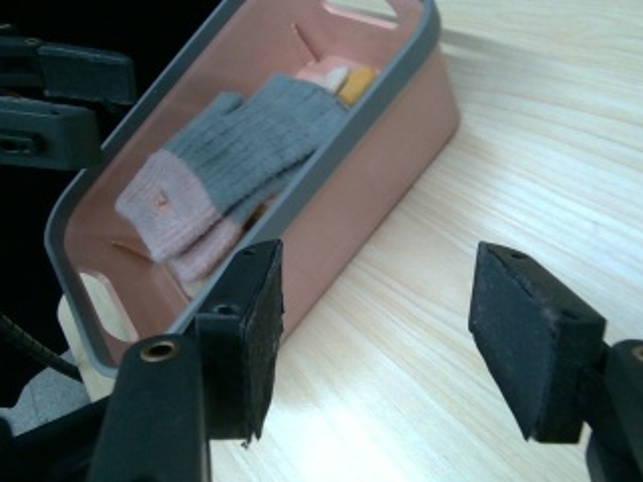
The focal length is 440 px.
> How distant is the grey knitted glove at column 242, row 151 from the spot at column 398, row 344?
Roughly 152 mm
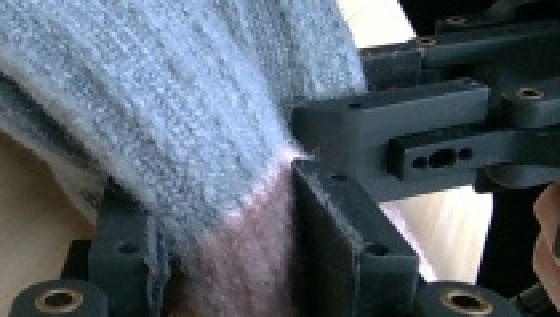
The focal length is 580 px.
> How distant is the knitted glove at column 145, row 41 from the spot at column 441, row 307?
Roughly 59 mm
